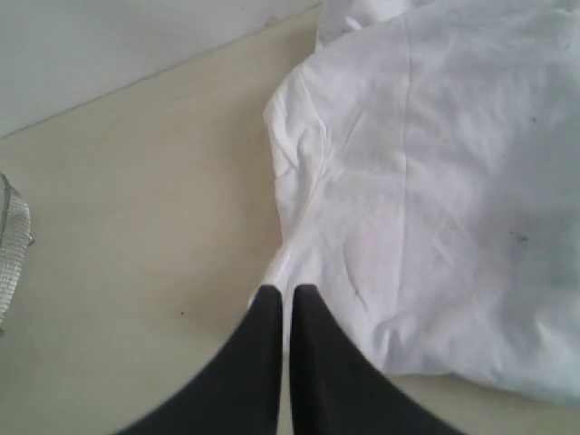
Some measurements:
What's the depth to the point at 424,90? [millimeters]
Approximately 325 mm.
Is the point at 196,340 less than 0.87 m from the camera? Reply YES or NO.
YES.
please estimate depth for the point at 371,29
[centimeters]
Approximately 36 cm.
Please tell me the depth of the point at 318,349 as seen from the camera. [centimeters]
Approximately 8 cm.
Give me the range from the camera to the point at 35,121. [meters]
Approximately 0.78 m.
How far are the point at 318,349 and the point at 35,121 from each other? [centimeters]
Approximately 84 cm.
